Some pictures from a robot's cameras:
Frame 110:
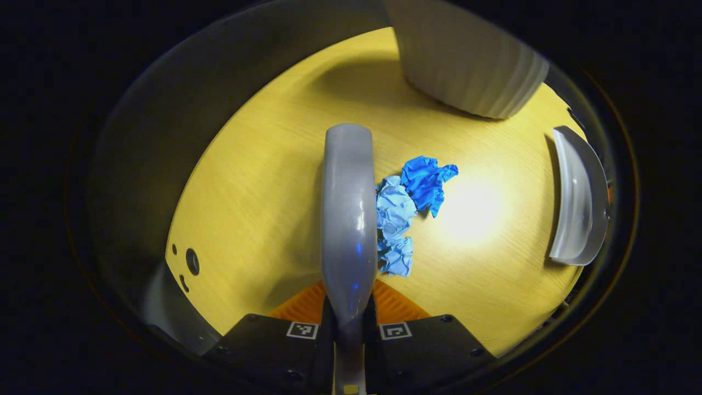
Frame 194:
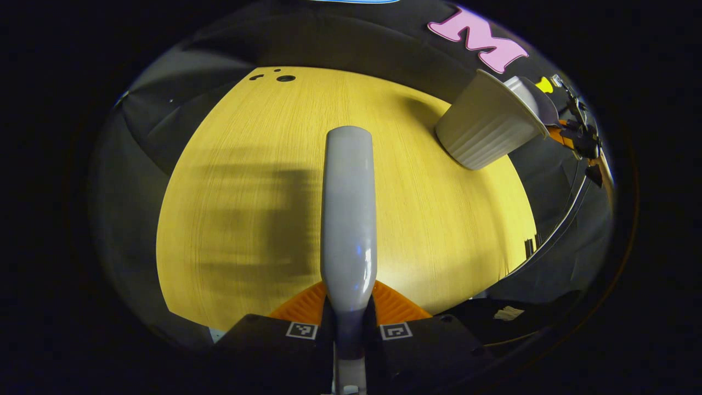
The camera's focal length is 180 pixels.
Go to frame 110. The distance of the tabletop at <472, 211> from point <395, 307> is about 0.12 m.
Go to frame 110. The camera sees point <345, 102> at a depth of 0.20 m.
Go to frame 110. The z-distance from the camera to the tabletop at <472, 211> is 0.14 m.
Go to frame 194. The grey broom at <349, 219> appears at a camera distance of 0.10 m.
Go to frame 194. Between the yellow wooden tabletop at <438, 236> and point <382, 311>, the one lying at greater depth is the yellow wooden tabletop at <438, 236>.
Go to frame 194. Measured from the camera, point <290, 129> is 0.23 m away.
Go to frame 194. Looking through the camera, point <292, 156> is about 0.22 m away.
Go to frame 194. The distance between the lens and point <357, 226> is 0.10 m.
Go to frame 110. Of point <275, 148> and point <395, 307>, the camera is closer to point <395, 307>.
